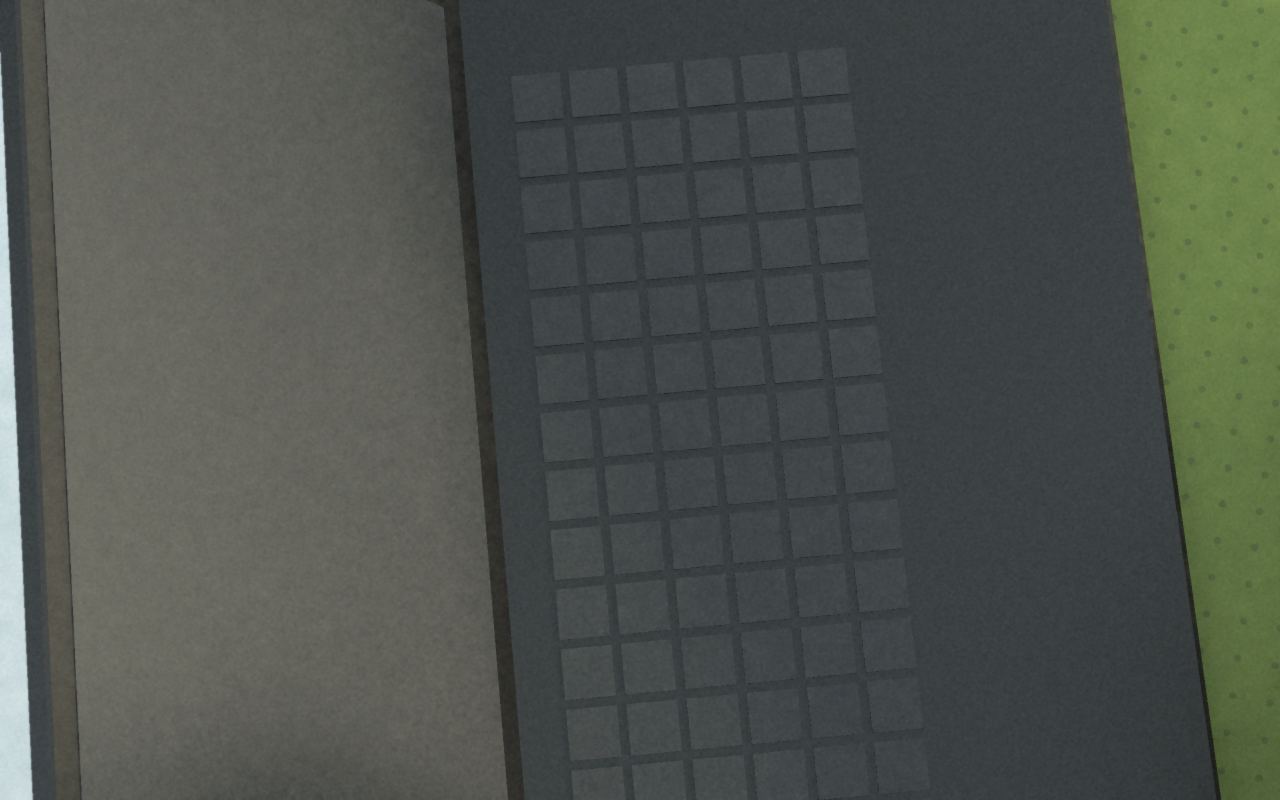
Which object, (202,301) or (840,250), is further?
(840,250)

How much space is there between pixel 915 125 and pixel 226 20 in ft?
0.766

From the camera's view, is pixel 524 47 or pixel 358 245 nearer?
pixel 358 245

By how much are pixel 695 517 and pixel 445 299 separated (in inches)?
4.15

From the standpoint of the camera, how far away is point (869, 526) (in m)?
0.765

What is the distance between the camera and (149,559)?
0.623 meters

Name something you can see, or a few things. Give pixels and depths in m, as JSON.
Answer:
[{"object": "laptop", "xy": [591, 404], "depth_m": 0.773}]

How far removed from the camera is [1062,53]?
79.7 centimetres

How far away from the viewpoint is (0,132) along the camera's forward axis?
167.2 cm

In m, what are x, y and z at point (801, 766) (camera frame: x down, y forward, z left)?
(0.114, 0.750, -0.050)

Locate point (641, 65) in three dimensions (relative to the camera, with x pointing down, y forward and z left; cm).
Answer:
(-11.1, 79.4, -0.1)

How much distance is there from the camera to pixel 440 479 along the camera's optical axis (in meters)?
0.740

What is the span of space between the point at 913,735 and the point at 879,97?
209mm

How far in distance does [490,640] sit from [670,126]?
0.180 meters

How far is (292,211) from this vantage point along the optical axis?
2.300 ft

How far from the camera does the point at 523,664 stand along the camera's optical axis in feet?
2.482

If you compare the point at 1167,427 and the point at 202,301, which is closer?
the point at 202,301

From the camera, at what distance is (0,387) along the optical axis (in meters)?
1.636
